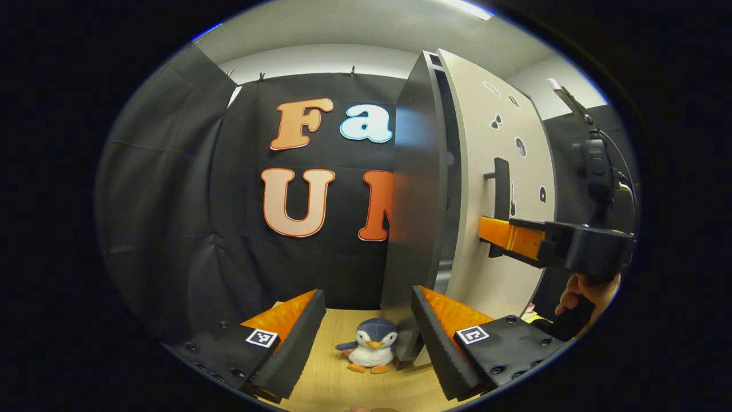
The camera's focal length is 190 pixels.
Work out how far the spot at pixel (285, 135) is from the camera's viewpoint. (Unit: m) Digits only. 0.697
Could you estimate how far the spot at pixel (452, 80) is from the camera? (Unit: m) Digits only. 0.227
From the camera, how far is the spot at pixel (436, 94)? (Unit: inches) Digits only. 10.5
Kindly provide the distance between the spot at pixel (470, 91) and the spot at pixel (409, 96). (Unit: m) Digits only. 0.242
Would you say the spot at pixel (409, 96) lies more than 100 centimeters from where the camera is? No.
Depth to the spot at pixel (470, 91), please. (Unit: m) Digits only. 0.233
